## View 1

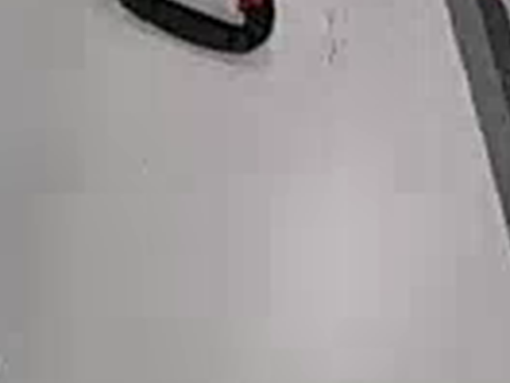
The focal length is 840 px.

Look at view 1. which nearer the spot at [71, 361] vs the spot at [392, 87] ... the spot at [71, 361]
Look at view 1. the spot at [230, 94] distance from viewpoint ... 53.5 centimeters
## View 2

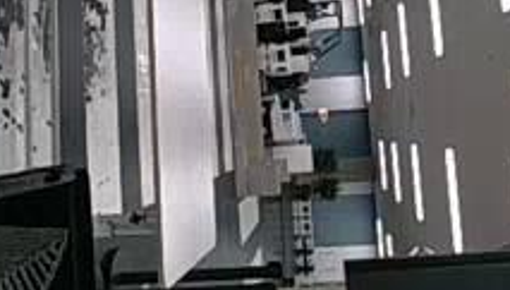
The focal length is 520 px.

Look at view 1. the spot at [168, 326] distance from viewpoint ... 42.6 centimeters
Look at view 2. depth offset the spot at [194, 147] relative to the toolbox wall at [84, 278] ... 107.7 centimeters
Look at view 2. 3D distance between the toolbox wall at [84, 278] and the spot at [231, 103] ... 613.6 centimeters
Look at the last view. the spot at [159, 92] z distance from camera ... 125.2 centimeters
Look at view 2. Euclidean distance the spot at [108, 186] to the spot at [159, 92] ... 160.6 centimeters
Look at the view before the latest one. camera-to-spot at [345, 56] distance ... 62.2 centimeters
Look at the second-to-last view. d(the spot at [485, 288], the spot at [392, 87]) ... 16.7 centimeters
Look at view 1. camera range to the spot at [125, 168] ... 46.3 centimeters
